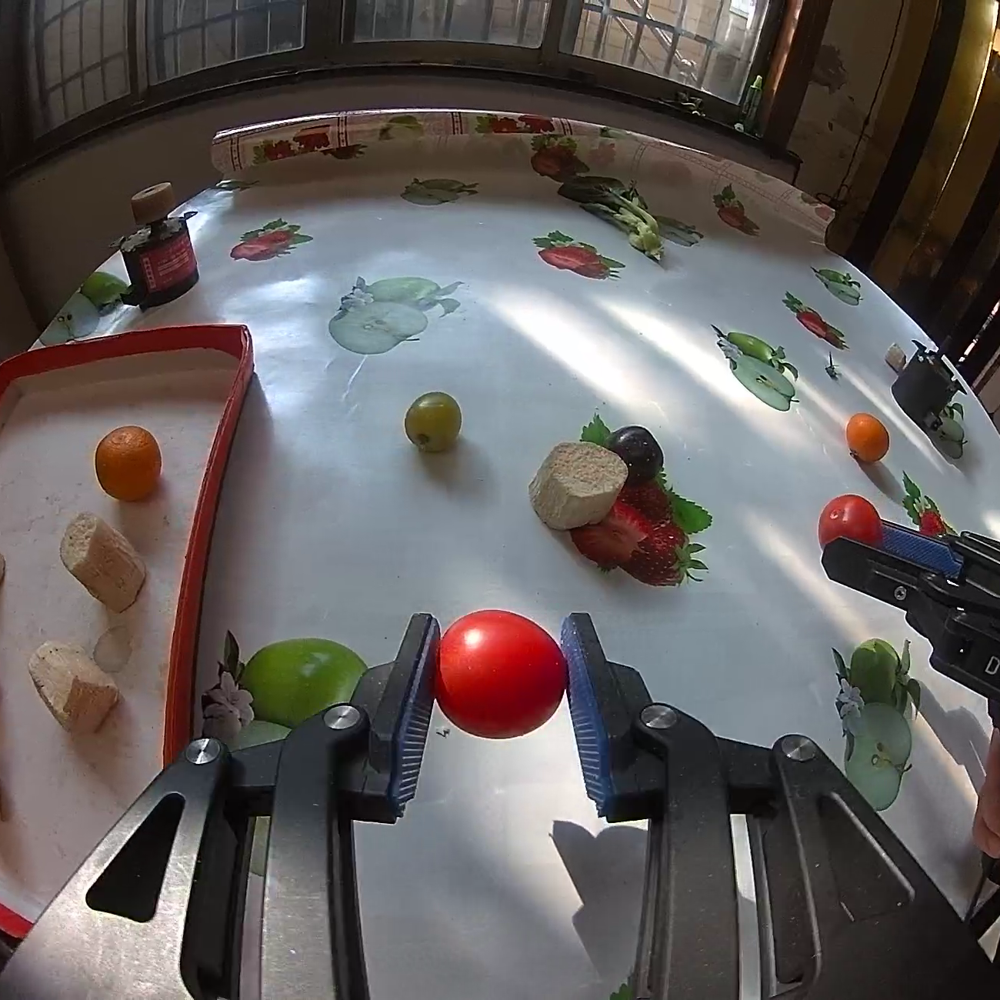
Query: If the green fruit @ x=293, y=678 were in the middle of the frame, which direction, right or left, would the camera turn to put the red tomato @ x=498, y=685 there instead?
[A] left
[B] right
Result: B
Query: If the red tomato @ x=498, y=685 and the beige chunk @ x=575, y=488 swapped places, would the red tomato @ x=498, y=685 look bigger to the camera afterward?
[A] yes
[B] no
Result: B
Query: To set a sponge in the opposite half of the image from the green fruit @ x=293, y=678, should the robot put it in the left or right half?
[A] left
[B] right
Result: B
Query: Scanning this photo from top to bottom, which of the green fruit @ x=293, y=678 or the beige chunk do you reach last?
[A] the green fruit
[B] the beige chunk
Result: A
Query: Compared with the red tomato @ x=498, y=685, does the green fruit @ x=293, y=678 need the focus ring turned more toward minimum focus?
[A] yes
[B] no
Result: B
